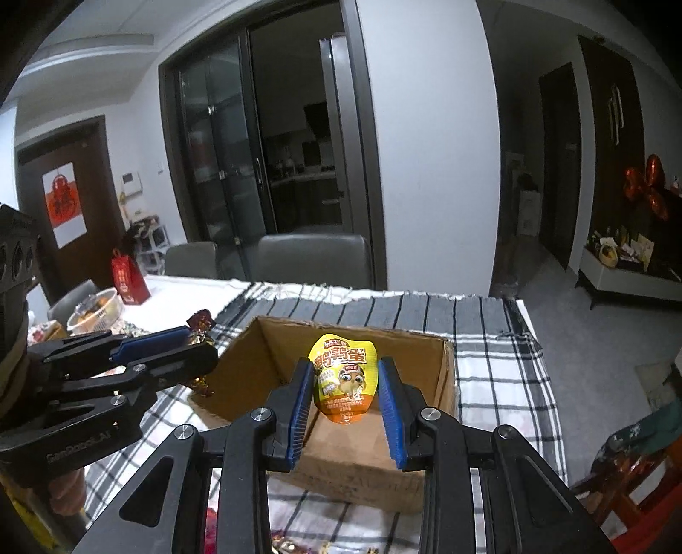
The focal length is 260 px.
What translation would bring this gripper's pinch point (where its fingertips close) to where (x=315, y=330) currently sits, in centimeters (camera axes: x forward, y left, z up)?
(16.3, 3.5, -0.5)

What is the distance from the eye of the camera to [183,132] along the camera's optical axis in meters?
1.43

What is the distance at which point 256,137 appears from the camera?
1.34m

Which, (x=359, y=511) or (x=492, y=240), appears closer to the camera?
(x=359, y=511)

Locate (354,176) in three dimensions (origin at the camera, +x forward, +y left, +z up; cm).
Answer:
(138.8, -5.1, 66.6)

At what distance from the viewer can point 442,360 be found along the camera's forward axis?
25.5 centimetres

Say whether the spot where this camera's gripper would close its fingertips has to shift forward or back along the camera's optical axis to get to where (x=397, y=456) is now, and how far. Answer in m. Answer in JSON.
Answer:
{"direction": "back", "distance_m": 0.062}

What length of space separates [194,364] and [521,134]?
3.81 metres

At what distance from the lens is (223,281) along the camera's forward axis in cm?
79.1

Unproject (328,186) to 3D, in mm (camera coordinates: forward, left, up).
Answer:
(3223, 217, 1401)

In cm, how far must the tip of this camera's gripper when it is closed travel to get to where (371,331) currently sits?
14.4

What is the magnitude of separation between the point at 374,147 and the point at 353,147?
210 millimetres

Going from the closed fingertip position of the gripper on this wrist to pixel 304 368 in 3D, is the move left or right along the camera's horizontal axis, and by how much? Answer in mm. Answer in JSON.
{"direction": "left", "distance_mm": 18}

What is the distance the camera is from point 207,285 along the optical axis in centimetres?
78.2

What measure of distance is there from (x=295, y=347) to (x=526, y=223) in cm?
339.7

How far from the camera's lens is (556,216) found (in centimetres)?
209.4

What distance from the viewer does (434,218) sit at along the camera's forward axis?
1.21 m

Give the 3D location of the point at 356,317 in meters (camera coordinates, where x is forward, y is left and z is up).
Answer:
(0.549, -0.025, -0.050)

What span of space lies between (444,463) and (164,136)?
228.7 centimetres

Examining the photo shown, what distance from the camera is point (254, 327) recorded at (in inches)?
12.20

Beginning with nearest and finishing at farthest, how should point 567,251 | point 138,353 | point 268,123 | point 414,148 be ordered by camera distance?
1. point 138,353
2. point 414,148
3. point 567,251
4. point 268,123

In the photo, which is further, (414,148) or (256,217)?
(256,217)

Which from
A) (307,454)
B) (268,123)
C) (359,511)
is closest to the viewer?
(307,454)

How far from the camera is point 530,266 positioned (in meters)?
2.07

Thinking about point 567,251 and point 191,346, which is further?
point 567,251

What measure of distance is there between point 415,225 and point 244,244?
1.25 metres

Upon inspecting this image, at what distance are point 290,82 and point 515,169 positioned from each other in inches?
127.40
